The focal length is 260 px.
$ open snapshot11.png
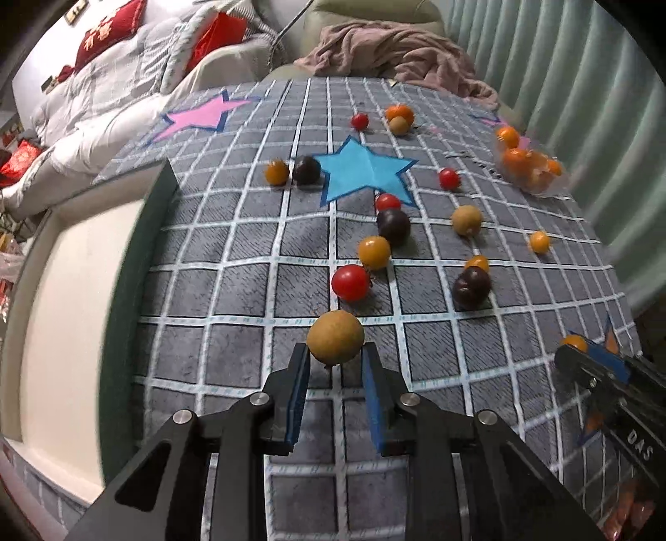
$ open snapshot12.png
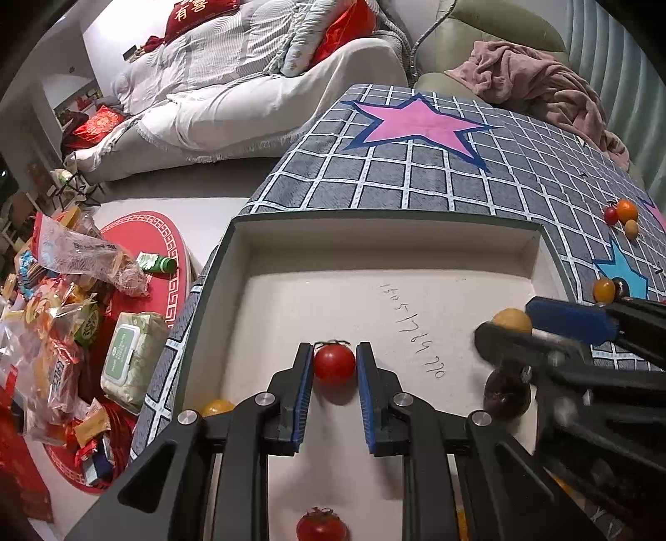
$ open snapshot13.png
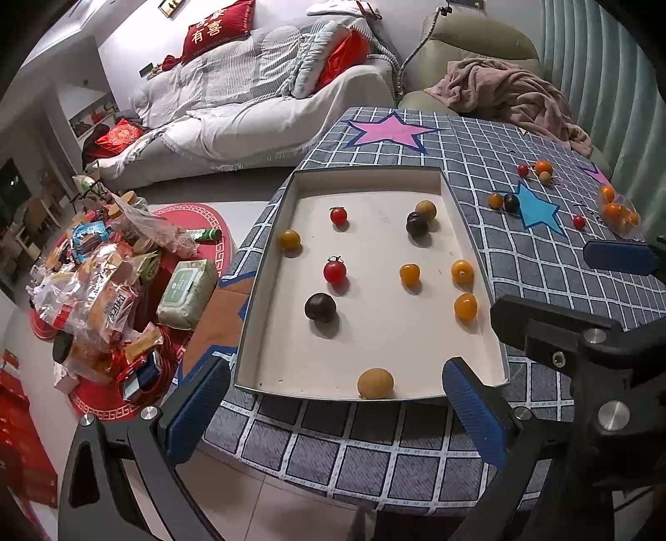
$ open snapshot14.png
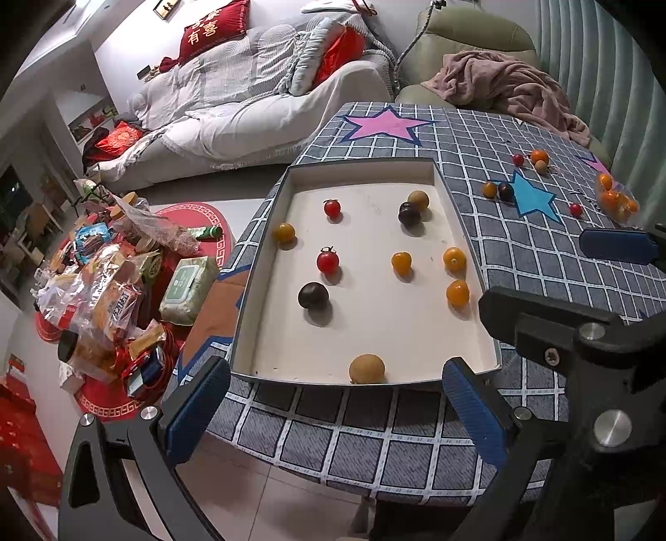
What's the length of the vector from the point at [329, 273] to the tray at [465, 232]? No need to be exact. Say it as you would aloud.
One hundred forty-four millimetres.

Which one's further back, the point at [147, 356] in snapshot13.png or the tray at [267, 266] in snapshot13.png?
The point at [147, 356] in snapshot13.png.

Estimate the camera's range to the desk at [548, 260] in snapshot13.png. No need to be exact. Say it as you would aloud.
Two hundred forty-one millimetres.

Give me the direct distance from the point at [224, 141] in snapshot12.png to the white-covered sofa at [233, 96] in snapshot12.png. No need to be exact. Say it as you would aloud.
Two hundred eight millimetres.

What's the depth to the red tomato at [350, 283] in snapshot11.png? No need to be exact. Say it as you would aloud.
One hundred forty-seven millimetres.

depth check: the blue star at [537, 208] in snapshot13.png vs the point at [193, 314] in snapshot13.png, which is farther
The point at [193, 314] in snapshot13.png.

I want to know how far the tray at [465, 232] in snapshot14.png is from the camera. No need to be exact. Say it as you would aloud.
Two hundred twenty-six millimetres.

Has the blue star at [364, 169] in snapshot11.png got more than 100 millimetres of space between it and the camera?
Yes.

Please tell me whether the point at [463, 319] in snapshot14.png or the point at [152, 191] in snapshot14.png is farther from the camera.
The point at [152, 191] in snapshot14.png.

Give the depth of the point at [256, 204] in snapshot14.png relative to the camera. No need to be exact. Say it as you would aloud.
One thousand two hundred seventy-two millimetres.

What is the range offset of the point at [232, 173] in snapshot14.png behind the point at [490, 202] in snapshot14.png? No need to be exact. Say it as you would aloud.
One thousand one hundred ninety-seven millimetres.

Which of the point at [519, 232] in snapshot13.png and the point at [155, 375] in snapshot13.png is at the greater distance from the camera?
The point at [155, 375] in snapshot13.png.

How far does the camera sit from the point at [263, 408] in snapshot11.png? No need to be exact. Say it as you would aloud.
Seventy-four millimetres.

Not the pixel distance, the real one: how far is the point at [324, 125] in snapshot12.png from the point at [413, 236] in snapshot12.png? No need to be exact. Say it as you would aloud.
Two hundred seventeen millimetres.

